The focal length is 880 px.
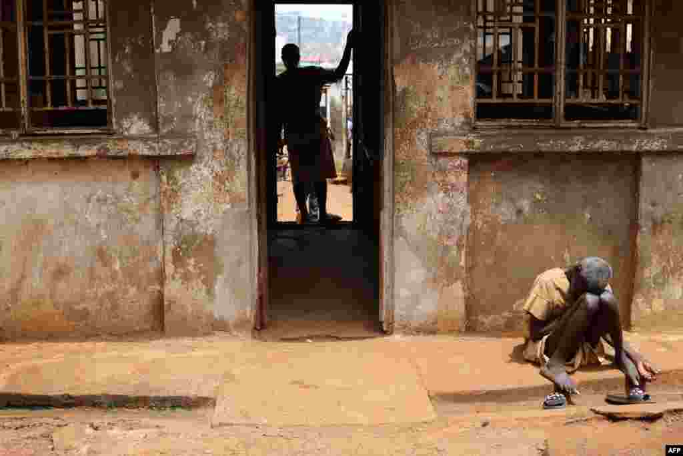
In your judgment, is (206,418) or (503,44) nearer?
(206,418)

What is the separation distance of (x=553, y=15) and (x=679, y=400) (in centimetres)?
277

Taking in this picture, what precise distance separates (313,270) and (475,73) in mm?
2969

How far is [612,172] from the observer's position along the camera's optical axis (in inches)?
252

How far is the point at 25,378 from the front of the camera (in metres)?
5.55

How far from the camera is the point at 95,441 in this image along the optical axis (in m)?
4.83

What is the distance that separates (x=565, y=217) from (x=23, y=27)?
409 cm

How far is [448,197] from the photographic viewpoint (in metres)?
6.29

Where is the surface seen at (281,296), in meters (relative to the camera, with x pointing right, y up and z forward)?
(-0.52, -0.59, 7.58)

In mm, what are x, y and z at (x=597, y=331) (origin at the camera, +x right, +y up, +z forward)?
(1573, -634, 5379)

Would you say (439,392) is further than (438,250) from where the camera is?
No

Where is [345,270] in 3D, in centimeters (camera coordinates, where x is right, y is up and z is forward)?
(4, -41, 844)

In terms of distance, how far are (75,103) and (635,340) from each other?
4.49 meters

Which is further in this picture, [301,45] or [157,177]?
[301,45]

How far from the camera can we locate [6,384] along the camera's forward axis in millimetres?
5457

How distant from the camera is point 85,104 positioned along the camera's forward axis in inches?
264

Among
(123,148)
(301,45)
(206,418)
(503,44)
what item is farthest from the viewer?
(301,45)

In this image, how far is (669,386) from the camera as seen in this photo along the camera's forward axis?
560 centimetres

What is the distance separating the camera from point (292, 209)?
1567 centimetres

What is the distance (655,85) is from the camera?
249 inches

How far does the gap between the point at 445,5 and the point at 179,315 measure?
2.89 metres

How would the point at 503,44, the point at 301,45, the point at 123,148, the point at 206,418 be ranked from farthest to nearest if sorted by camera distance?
1. the point at 301,45
2. the point at 503,44
3. the point at 123,148
4. the point at 206,418

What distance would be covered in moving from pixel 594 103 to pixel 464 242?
1.40 meters
